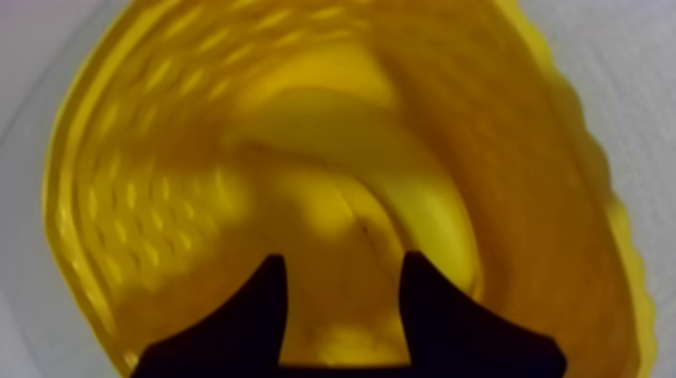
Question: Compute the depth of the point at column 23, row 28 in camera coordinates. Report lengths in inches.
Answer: That's 8.5 inches.

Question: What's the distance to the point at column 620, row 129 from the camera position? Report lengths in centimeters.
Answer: Approximately 18.0 centimeters.

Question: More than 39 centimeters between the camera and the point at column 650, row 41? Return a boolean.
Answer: False

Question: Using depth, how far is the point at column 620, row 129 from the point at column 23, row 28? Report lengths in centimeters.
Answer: About 43.1 centimeters, straight-line.

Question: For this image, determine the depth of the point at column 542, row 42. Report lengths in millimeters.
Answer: Depth: 186 millimeters.

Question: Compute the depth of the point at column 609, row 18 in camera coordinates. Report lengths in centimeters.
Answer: It's roughly 17.5 centimeters from the lens.

